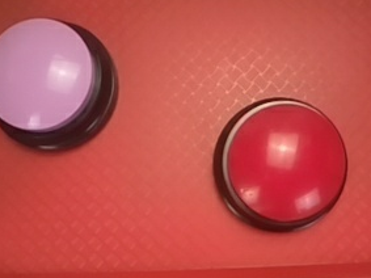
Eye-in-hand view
the red button at (283,161)_width:
8.2 cm.
the pink-topped button at (39,79) depth value:
26.1 cm.
depth of the red button at (283,161):
26.6 cm.
